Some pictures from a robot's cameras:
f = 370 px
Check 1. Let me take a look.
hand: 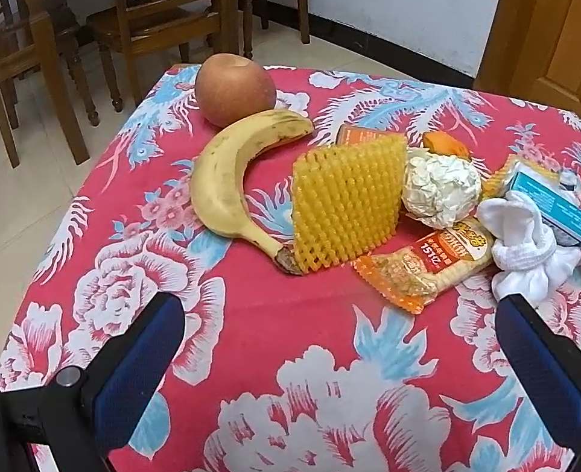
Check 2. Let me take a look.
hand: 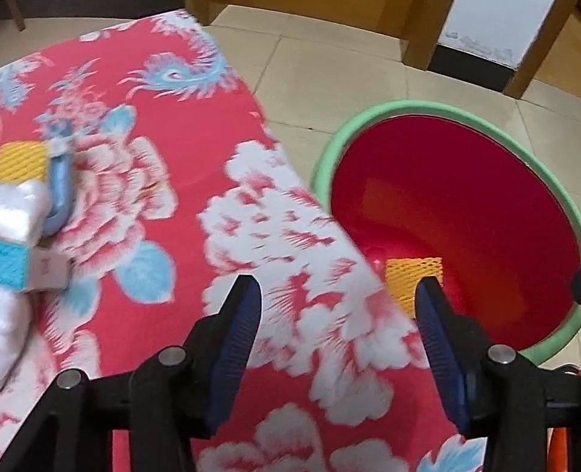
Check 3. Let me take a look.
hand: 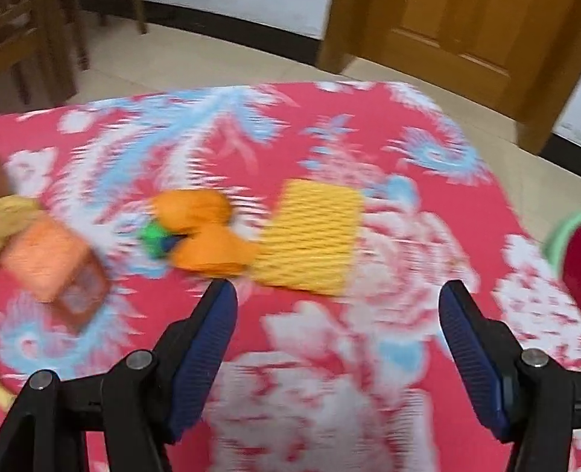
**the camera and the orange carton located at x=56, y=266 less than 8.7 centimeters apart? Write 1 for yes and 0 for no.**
0

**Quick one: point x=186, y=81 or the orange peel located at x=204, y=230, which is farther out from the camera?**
point x=186, y=81

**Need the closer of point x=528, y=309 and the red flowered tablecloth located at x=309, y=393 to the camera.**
red flowered tablecloth located at x=309, y=393

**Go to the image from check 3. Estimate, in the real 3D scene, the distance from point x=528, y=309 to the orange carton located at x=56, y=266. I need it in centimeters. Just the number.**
30.1

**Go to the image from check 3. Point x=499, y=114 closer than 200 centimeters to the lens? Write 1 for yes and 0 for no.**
1

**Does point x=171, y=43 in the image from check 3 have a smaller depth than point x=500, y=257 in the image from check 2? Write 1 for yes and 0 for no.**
0

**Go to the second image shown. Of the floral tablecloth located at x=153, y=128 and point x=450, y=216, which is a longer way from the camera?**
point x=450, y=216

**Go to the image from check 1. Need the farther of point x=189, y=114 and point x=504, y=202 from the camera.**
point x=189, y=114

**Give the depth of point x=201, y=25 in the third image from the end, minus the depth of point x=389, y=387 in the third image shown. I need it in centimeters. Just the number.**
81.5

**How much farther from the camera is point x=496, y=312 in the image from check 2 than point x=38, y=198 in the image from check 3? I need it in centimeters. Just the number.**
12.7

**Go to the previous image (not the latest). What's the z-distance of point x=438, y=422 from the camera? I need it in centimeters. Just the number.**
16.4

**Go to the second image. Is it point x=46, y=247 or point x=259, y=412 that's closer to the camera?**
point x=259, y=412

